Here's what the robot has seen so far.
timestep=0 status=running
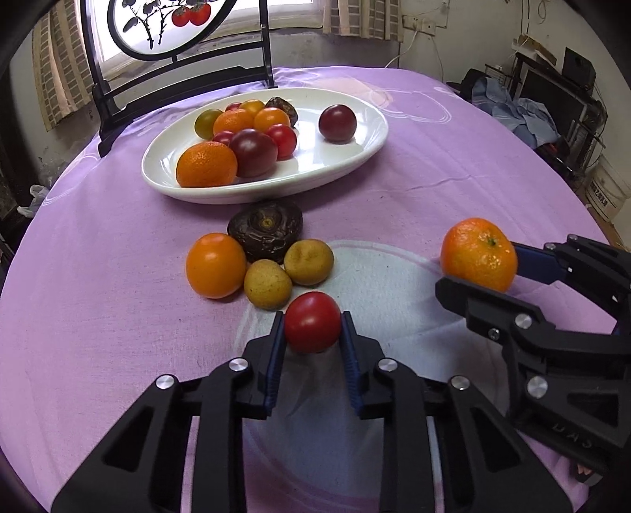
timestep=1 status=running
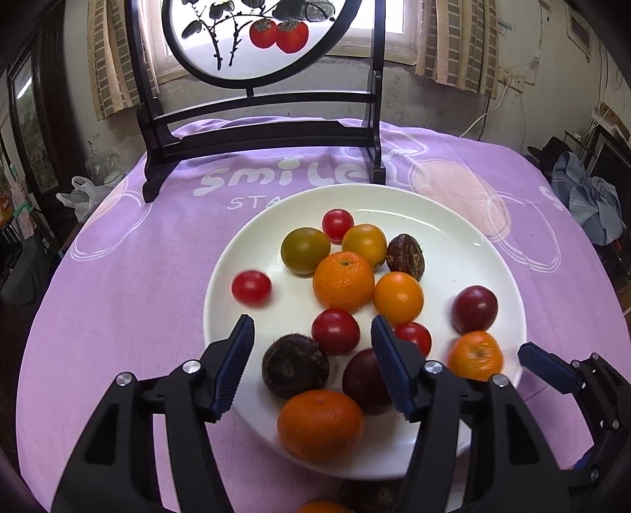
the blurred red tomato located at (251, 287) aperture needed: 3.1 centimeters
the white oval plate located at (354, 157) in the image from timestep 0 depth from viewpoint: 15.5 centimeters
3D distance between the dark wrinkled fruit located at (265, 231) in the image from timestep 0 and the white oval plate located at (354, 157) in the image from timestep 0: 8.0 centimeters
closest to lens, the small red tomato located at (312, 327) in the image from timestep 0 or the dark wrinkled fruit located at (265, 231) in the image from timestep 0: The small red tomato
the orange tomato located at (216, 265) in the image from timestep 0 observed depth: 11.7 centimeters
